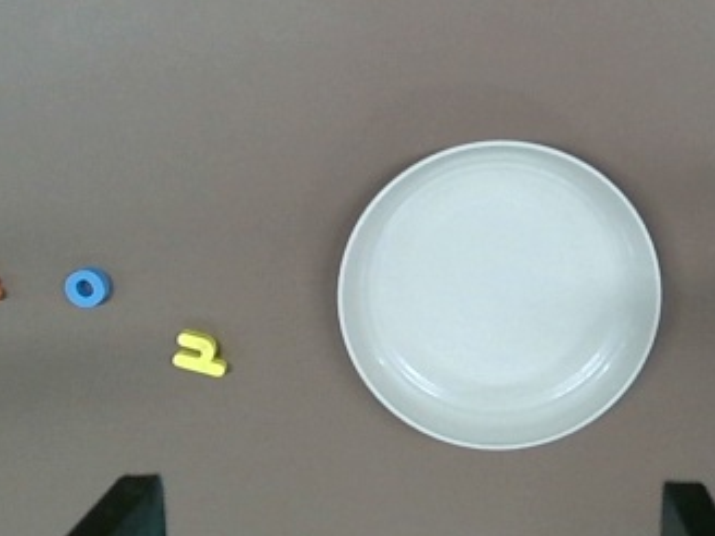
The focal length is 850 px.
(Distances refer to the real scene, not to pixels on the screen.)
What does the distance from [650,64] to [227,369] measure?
0.33 meters

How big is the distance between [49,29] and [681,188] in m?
0.40

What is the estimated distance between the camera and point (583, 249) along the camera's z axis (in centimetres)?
51.8

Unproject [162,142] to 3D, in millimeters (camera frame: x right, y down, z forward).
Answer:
(-119, -78, 539)

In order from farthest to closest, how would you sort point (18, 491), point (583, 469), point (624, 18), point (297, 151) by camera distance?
1. point (18, 491)
2. point (583, 469)
3. point (297, 151)
4. point (624, 18)

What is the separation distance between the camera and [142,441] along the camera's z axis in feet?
1.97

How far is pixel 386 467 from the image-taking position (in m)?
0.58

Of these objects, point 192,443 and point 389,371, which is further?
point 192,443

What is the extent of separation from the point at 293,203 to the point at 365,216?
0.181 ft

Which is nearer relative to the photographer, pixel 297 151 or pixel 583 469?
pixel 297 151

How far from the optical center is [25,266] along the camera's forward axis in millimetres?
574

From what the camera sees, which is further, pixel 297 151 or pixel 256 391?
pixel 256 391

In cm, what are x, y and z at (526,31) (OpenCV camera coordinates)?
(10.1, -14.2, 48.9)

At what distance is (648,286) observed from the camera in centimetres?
50.5

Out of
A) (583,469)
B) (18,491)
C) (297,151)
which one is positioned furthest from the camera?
(18,491)

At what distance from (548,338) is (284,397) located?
178 millimetres

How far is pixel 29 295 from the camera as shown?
579mm

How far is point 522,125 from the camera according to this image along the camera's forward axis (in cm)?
50.5

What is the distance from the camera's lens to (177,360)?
573 millimetres

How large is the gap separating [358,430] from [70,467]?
197 mm

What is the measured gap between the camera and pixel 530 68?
0.49 metres

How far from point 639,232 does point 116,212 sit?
0.33 metres

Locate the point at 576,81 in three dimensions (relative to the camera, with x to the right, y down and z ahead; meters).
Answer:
(0.133, -0.113, 0.493)
